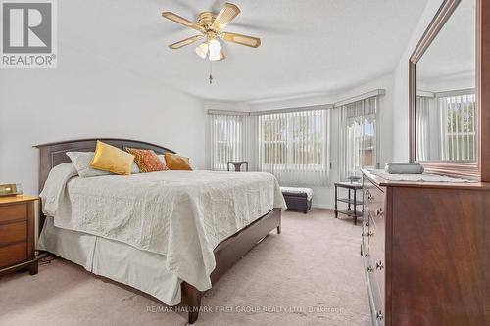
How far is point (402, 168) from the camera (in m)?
1.54
